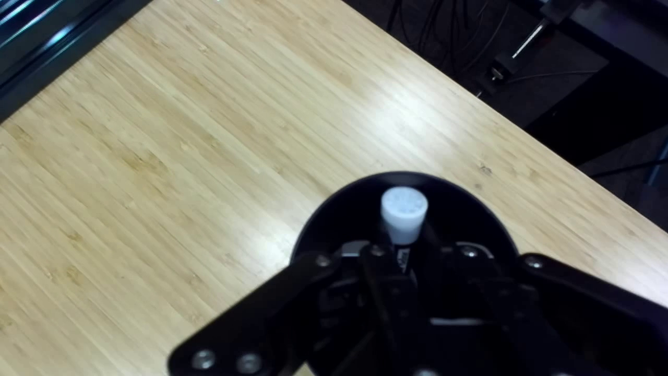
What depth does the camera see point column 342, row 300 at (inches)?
Roughly 5 in.
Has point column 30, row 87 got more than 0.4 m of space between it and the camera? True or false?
False
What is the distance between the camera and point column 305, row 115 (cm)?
It's 28 cm away.
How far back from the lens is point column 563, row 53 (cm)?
Maybe 122 cm.
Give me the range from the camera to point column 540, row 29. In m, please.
The camera is 0.30 m from point column 540, row 29.
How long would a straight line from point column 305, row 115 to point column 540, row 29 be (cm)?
Just about 19 cm.
